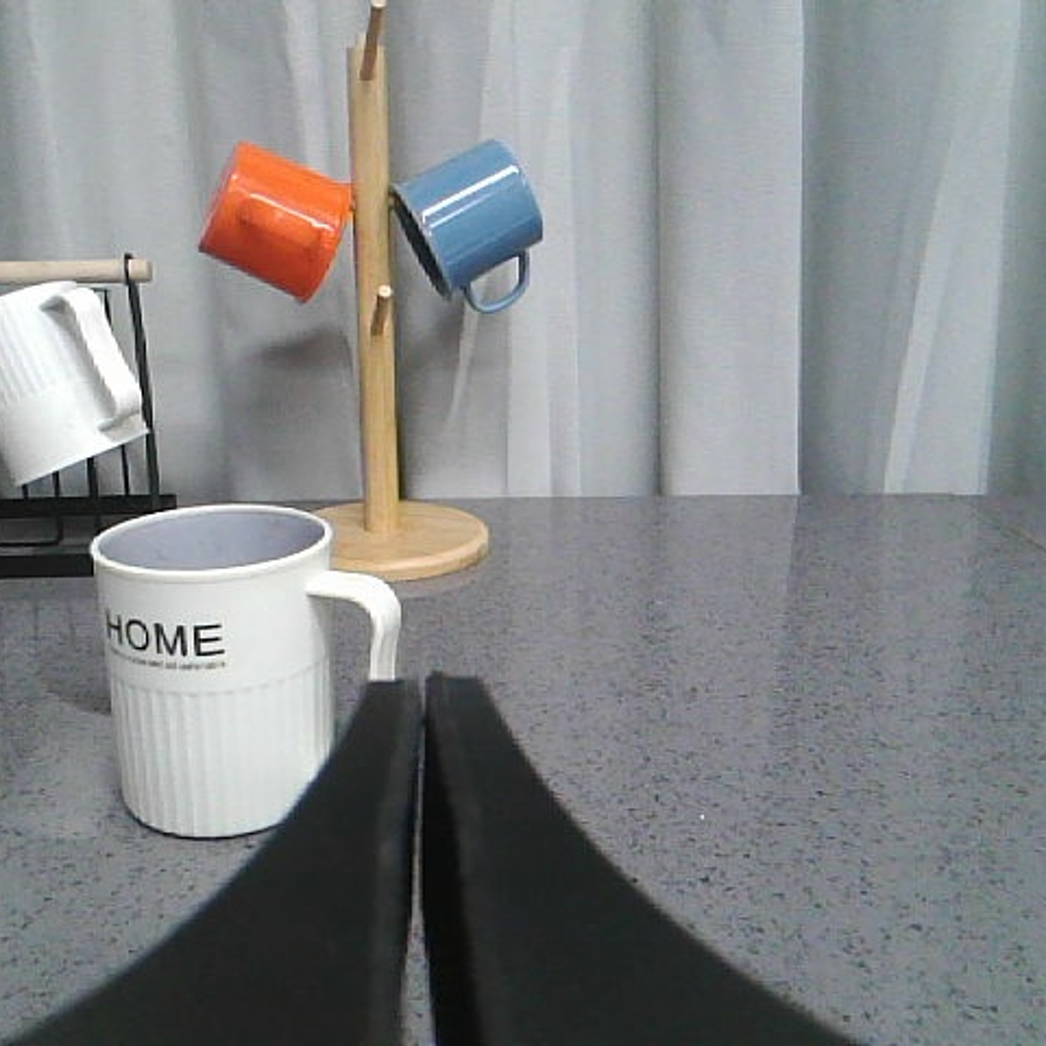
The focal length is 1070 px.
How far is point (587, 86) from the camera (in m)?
0.709
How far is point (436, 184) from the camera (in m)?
0.605
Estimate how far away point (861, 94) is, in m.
0.691
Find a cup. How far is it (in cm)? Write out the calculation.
Pixel: (214, 589)
Endpoints: (110, 683), (395, 648)
Size in the image = √((395 − 110)² + (683 − 648)²) = 287 px
Actual size ≈ 9.8 cm
Distance = focal length × actual size ÷ size in the image = 1070 × 9.8 ÷ 287 = 36.5 cm
